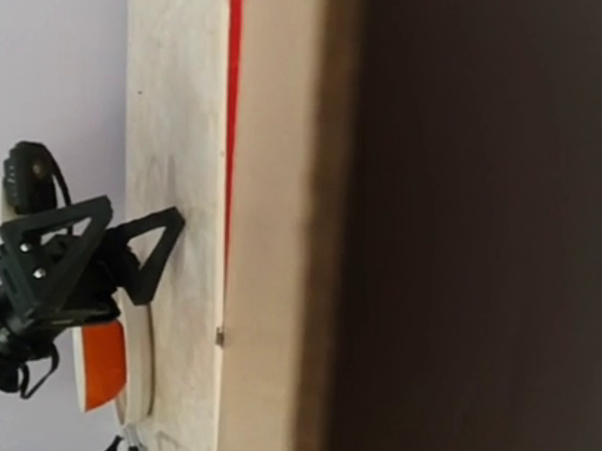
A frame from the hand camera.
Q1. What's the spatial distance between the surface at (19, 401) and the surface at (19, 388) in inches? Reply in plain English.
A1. As the crow flies, the surface at (19, 401) to the surface at (19, 388) is 14.5 inches.

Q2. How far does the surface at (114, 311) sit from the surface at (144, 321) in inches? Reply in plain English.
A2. The real-world distance between the surface at (144, 321) and the surface at (114, 311) is approximately 5.9 inches.

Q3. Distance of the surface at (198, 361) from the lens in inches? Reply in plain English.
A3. The estimated depth of the surface at (198, 361) from the camera is 20.7 inches.

